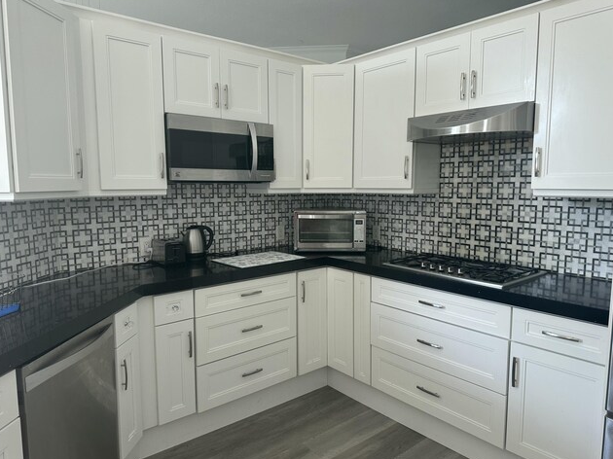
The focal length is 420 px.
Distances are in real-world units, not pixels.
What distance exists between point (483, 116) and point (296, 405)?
206cm

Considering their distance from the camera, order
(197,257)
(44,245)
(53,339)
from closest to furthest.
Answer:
(53,339)
(44,245)
(197,257)

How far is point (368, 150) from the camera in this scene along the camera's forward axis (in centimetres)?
278

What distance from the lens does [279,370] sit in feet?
8.51

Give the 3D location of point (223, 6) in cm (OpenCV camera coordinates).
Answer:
(-57, -153, 285)

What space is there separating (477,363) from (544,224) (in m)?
0.86

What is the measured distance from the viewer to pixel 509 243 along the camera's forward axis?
7.96ft

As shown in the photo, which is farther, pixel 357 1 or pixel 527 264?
pixel 357 1

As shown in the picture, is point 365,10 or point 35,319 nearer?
point 35,319

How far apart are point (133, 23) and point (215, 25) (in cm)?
116

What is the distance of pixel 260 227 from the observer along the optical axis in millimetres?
3108

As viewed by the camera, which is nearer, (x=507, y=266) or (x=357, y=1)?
(x=507, y=266)

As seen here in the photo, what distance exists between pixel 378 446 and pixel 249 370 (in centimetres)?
83

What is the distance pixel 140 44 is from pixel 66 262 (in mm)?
1261

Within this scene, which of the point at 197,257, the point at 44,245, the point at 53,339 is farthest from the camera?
the point at 197,257

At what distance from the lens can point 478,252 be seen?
258 centimetres

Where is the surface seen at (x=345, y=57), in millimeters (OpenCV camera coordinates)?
(383, -1670, 4053)

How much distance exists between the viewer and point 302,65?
2.87 m

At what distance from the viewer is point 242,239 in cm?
302

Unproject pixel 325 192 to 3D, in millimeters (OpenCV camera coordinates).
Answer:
(134, -264, 2935)

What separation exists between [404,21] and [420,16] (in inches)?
5.9

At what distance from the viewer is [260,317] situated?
8.08ft

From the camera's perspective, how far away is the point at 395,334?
7.88 feet
